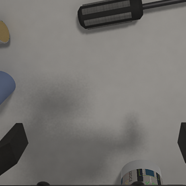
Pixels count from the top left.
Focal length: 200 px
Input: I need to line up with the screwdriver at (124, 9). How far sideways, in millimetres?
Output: Right by 15 mm.
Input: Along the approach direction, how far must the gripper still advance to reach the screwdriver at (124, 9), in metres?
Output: About 0.075 m.
